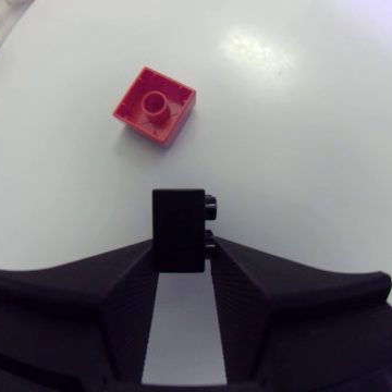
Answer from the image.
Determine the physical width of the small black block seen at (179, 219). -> Approx. 20 mm.
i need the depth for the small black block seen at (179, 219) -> Approx. 95 mm.
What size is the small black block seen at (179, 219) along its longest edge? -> Approx. 33 mm.
